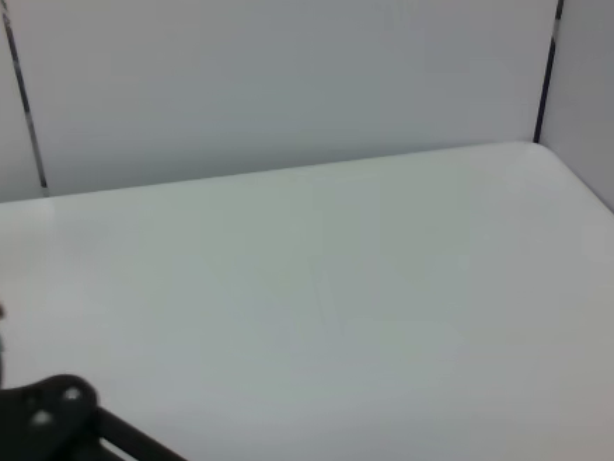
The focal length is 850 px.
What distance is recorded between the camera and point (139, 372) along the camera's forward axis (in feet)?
1.60

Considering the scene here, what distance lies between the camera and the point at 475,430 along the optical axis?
45.6cm

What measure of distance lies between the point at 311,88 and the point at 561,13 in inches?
7.90

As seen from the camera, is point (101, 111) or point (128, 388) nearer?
point (128, 388)

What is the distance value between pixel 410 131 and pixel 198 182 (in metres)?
0.18

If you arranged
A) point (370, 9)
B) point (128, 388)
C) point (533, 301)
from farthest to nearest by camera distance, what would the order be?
1. point (370, 9)
2. point (533, 301)
3. point (128, 388)

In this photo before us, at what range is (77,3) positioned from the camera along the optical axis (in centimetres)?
58.1

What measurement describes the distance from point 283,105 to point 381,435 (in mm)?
296

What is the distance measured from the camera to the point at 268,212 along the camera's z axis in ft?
2.05

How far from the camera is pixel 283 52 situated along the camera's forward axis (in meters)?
0.63

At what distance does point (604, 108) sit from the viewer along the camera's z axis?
0.62 m

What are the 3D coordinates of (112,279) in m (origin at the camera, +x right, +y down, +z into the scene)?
(-0.128, 0.032, 0.558)

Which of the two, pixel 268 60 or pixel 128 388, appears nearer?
pixel 128 388

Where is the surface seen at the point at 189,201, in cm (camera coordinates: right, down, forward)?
(-8.8, -2.2, 63.5)

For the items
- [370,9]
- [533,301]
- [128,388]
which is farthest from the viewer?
[370,9]

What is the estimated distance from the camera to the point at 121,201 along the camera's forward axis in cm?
63.4

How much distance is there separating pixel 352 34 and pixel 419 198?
133 millimetres

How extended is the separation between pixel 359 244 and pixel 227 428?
18.5 centimetres

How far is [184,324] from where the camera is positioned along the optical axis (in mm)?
523

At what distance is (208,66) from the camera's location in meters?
0.63

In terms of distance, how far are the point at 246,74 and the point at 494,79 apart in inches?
7.87

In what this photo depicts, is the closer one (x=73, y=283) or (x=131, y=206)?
(x=73, y=283)

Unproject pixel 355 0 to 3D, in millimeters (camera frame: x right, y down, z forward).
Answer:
(35, -167, 619)
